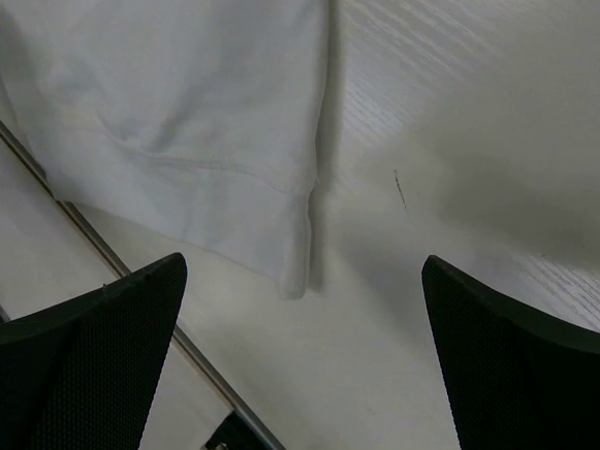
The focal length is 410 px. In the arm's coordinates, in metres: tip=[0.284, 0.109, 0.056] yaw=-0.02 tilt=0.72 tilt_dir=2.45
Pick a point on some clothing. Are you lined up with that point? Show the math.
Clothing: pixel (163, 87)
Going straight down, the gripper lands at: (364, 216)
Gap right in the picture ≈ -0.132 m
Gap up in the picture ≈ 0.045 m
Picture right, in the arm's axes = (cos(yaw), sin(yaw)) = (cos(-0.02), sin(-0.02)) = (1.000, -0.020)
Picture up, in the arm's axes = (-sin(yaw), cos(yaw)) = (0.020, 1.000)
Move = gap right × picture right + gap up × picture up = -0.132 × (1.000, -0.020) + 0.045 × (0.020, 1.000) = (-0.131, 0.048) m
New position = tip + move = (0.284, 0.109) + (-0.131, 0.048) = (0.153, 0.157) m
Length of the move = √((-0.131)² + 0.048²) = 0.140 m
Lined up (within 0.02 m)? 0.140 ≥ 0.02, so no
